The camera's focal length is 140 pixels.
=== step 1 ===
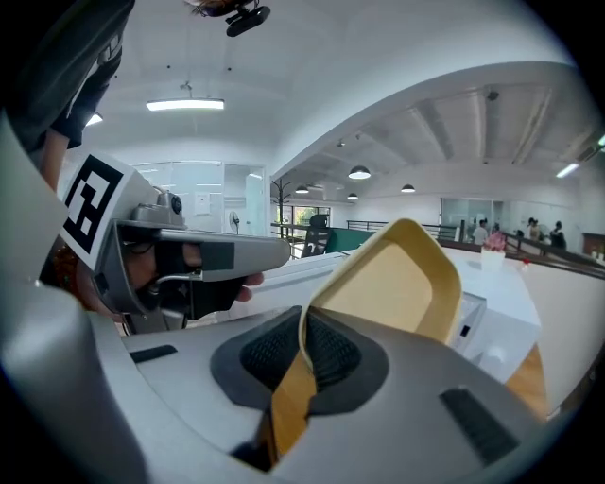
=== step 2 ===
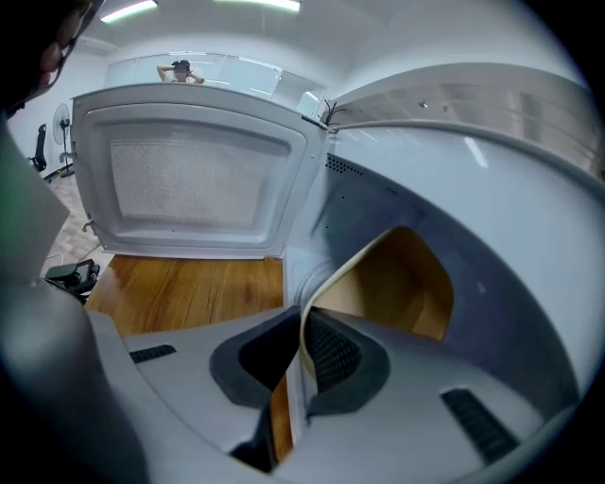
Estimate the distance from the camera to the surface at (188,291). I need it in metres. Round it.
0.2 m
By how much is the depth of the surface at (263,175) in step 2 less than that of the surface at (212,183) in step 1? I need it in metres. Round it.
2.4 m
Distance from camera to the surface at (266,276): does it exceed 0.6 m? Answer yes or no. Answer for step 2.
No
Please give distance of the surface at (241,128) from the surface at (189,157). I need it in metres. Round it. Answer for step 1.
1.3 m
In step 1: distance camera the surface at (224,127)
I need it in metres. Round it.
2.4 m
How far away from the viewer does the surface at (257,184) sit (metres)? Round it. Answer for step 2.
0.2 m
